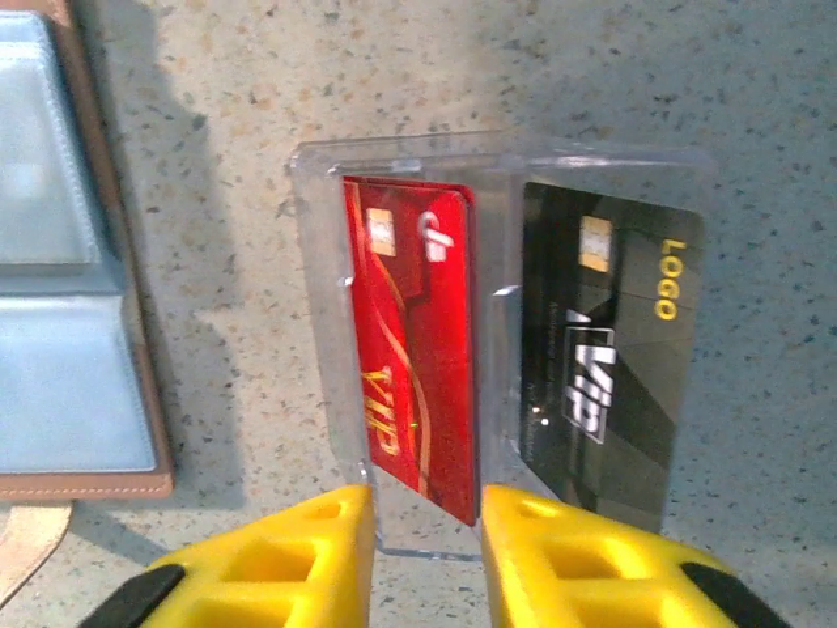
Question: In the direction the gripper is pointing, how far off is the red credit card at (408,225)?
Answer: I'd say 4.3 centimeters.

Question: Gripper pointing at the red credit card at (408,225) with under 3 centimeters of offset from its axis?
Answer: nope

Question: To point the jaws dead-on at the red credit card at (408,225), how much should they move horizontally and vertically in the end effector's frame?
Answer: You'd move 0.4 centimeters left and 4.1 centimeters up.

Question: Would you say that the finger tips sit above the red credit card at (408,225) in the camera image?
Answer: Nope.

